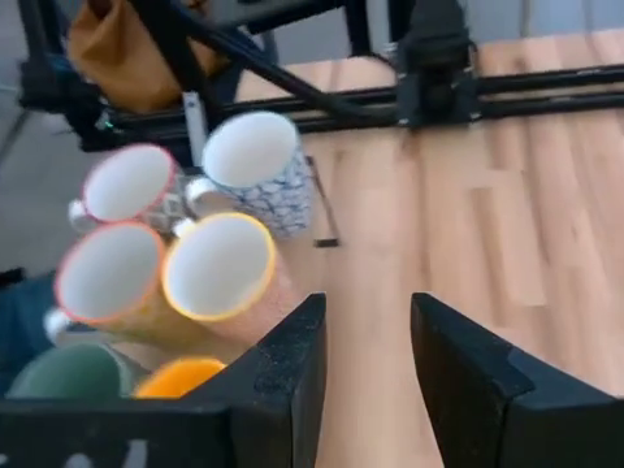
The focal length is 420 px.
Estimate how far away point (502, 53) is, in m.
0.72
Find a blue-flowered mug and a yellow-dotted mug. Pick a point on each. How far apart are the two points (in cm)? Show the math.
Blue-flowered mug: at (256, 170), depth ≈ 34.2 cm
Yellow-dotted mug: at (107, 285), depth ≈ 31.2 cm
Offset in the image plane ≈ 13.9 cm
Depth offset = 34.2 - 31.2 = 3.0 cm
Distance = sqrt(offset in the image plane^2 + depth offset^2) = sqrt(13.9^2 + 3.0^2) = 14.2 cm
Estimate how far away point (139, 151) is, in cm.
37.8
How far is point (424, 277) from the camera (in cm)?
54.1
